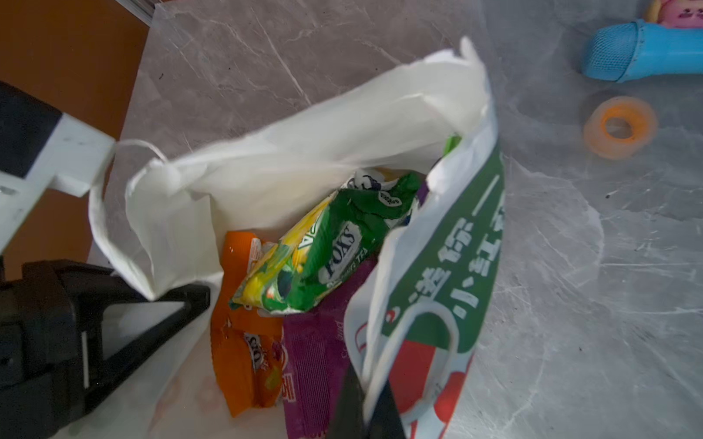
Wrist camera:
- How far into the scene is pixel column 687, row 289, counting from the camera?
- 239mm
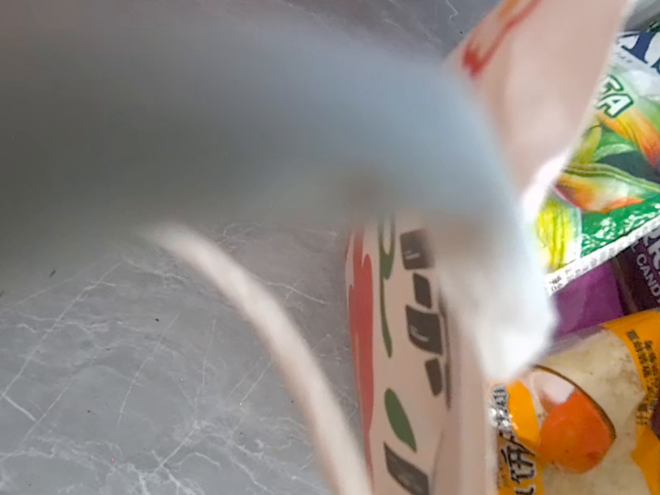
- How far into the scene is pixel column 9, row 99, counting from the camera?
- 311mm
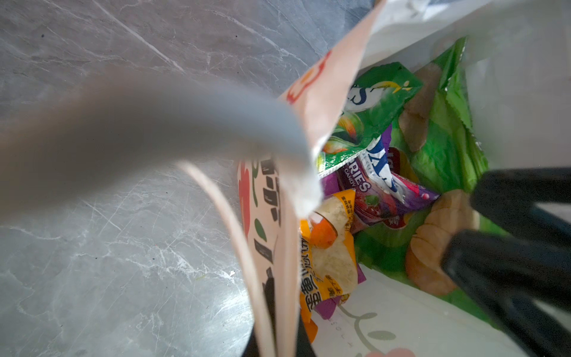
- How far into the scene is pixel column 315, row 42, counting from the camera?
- 359mm
